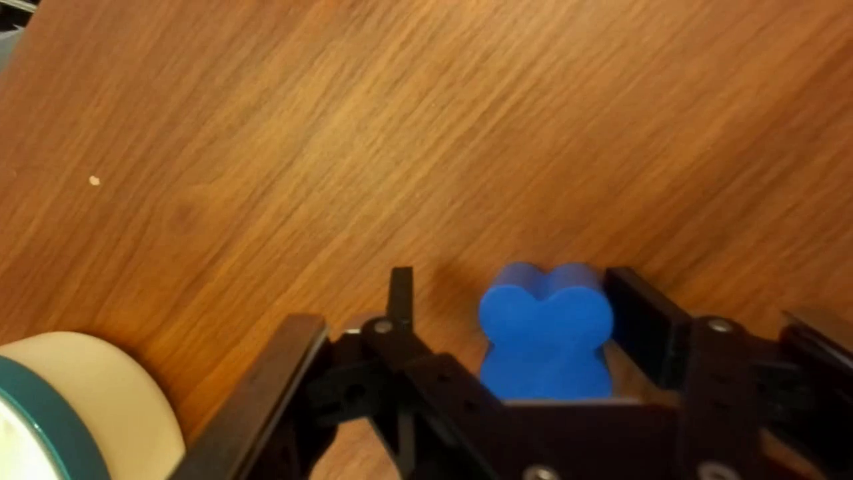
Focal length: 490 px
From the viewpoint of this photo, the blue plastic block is 14 centimetres away.
